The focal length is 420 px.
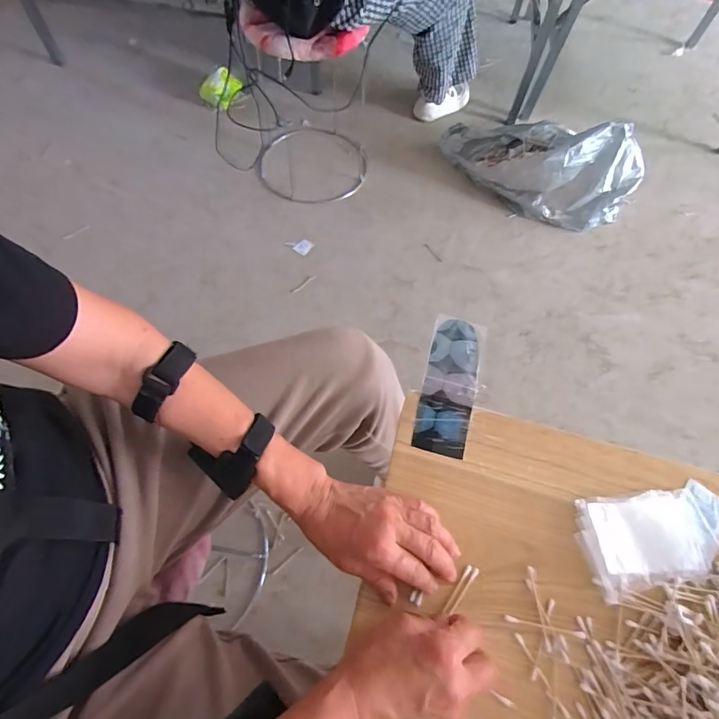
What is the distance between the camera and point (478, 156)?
1408 mm

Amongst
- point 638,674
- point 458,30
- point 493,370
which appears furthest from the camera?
point 458,30

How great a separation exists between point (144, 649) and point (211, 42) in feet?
5.683

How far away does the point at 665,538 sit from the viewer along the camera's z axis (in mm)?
433

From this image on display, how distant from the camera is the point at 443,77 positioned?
1.326 meters

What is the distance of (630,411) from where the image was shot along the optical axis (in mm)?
1046

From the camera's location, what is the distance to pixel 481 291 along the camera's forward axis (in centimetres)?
118.5

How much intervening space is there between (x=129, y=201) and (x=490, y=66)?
56.56 inches

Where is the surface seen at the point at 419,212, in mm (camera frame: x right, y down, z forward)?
(179, -440, 1253)

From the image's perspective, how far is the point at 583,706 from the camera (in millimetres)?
370

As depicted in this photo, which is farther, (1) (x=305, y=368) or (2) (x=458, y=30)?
(2) (x=458, y=30)

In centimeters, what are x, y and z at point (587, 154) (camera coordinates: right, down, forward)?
(65.3, -58.6, 119.3)

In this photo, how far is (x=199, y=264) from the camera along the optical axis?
118.0 centimetres

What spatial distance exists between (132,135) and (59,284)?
4.496 feet

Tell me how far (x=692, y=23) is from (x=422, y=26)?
4.523ft

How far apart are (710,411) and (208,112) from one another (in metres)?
1.747

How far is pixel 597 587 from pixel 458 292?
87.9 centimetres

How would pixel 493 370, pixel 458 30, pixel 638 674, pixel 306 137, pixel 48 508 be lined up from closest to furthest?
pixel 48 508
pixel 638 674
pixel 493 370
pixel 458 30
pixel 306 137

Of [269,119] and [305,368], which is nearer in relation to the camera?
[305,368]

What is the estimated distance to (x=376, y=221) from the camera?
126.5 cm

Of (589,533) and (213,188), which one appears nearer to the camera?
(589,533)

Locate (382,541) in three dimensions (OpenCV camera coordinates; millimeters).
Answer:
(21, 160, 368)

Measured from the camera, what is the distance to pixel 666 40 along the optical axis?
177.7 cm
